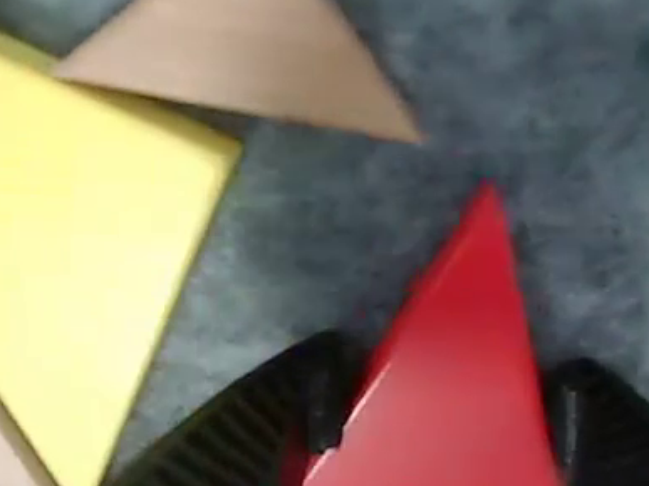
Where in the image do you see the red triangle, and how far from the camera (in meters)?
[436,480], 0.117 meters

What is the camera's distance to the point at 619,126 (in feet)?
0.317

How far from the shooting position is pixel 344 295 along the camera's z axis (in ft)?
0.369

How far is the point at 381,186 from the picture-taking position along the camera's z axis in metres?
0.105

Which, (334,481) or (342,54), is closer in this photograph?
(342,54)

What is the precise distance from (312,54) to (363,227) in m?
0.026

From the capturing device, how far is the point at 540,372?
111 millimetres

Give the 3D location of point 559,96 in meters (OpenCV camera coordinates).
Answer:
(0.031, -0.019, 0.096)

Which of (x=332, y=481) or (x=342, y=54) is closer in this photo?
(x=342, y=54)

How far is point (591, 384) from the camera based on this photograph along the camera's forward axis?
0.107 metres

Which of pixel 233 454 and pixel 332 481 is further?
pixel 332 481

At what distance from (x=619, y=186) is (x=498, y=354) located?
0.029m

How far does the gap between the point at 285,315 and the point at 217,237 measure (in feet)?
0.051

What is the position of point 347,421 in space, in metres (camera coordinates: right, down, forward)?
(0.004, 0.027, 0.115)

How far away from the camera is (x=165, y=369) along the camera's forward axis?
0.400ft

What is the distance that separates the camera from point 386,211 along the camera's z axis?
106mm

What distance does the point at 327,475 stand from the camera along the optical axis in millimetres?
120
